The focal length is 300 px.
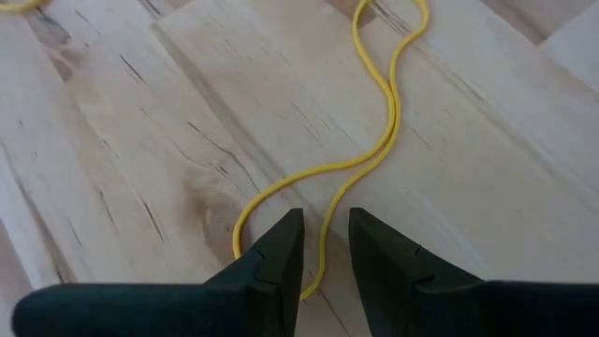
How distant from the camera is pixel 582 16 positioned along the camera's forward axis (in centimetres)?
13.2

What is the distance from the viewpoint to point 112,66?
0.416 ft

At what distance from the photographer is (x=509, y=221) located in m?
0.107

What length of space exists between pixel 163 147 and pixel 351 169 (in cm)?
7.2

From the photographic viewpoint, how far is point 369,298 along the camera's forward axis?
0.270ft

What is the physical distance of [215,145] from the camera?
11.6 cm

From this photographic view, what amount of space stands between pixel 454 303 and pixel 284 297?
3.1cm

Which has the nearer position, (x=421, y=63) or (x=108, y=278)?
(x=108, y=278)

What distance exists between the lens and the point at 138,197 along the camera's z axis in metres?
0.111

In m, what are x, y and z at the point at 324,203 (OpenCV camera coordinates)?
(0.008, 0.012, 0.110)

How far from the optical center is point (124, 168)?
0.114m

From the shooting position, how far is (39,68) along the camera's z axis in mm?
127

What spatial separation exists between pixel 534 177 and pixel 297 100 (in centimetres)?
9.4

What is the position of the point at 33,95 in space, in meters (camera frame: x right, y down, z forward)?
(-0.110, -0.031, 0.123)

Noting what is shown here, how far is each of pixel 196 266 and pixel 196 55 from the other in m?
0.085

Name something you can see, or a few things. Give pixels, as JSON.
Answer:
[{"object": "long yellow rubber band", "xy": [393, 111]}]
